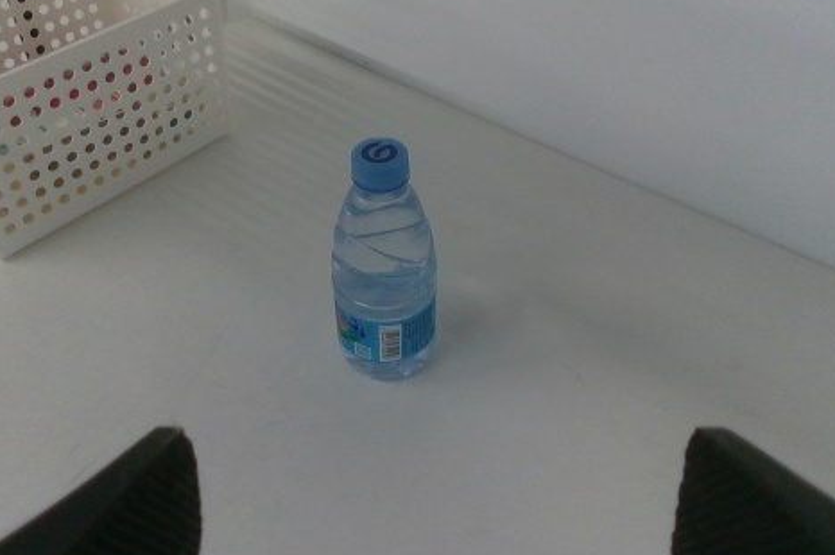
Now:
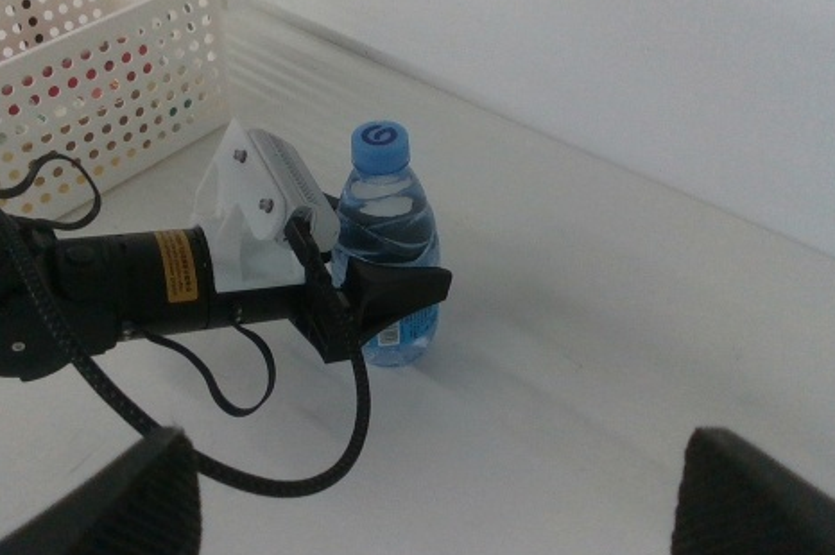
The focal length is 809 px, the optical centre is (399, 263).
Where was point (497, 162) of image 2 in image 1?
[496, 172]
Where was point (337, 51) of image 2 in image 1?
[337, 62]
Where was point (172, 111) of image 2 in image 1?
[173, 122]
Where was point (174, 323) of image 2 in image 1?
moved
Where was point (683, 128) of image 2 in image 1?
[681, 139]
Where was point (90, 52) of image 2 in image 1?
[91, 64]
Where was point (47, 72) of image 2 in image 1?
[49, 83]
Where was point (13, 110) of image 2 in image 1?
[14, 121]
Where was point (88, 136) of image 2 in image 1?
[89, 147]
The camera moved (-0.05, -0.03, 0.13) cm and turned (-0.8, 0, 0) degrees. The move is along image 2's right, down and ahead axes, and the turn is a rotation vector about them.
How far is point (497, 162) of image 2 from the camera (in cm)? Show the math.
In image 1: (496, 172)
Lens distortion: small
Without the rotation = (496, 172) rotated by (0.8, 0, 0) degrees = (496, 161)
Parallax in x = 496 − 497 = -1 px, too small to triangulate
Depth by eye ≈ 68.3 cm
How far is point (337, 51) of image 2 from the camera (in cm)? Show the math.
In image 1: (337, 62)
Lens distortion: small
Without the rotation = (337, 62) rotated by (0.8, 0, 0) degrees = (337, 50)
Parallax in y = 50 − 51 = -1 px, too small to triangulate
Depth by eye ≈ 81.3 cm
